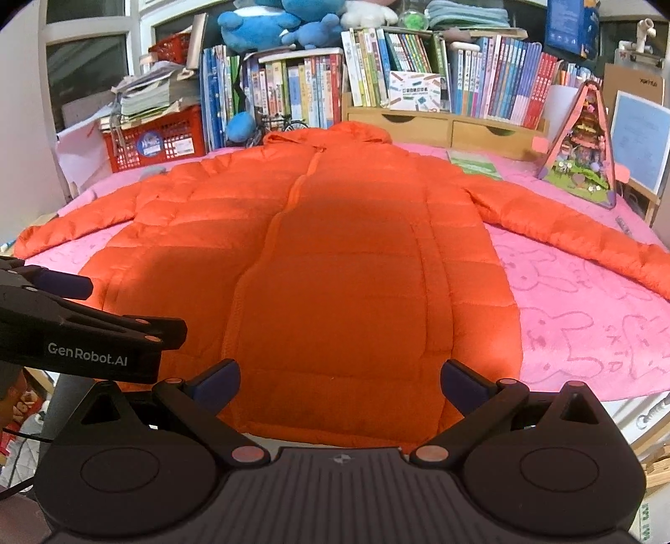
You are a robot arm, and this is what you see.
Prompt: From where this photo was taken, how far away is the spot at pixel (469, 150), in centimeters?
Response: 61.6 cm

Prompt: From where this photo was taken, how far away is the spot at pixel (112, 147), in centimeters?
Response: 68.2 cm

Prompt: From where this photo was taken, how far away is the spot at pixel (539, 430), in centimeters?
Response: 5.6 cm

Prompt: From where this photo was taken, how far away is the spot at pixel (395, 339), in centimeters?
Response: 20.1 cm

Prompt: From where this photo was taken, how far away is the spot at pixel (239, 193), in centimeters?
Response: 37.2 cm

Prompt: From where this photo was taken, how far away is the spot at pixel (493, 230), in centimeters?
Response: 32.9 cm

